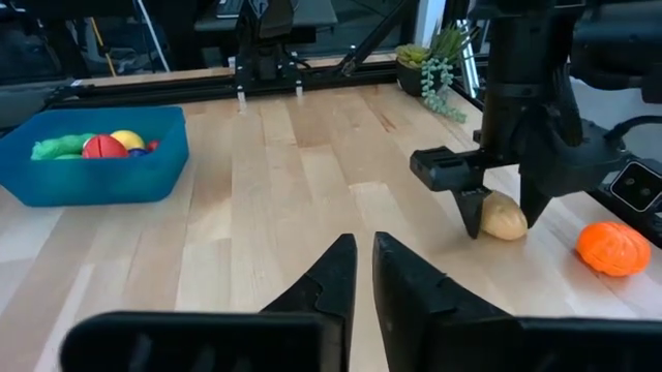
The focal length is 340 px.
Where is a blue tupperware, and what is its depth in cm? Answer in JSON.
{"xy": [127, 180], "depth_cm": 36.5}
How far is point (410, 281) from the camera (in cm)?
7.1
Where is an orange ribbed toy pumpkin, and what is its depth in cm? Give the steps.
Location: (612, 247)
Endpoints: (605, 273), (622, 224)
Span in the image = sqrt((622 - 605)^2 + (273 - 224)^2) = 52 px
Real span ≈ 4.7 cm
Distance = focal length * real span / span in the image = 340 * 4.7 / 52 = 30.7 cm
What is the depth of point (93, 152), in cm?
35.3
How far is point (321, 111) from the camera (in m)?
0.576
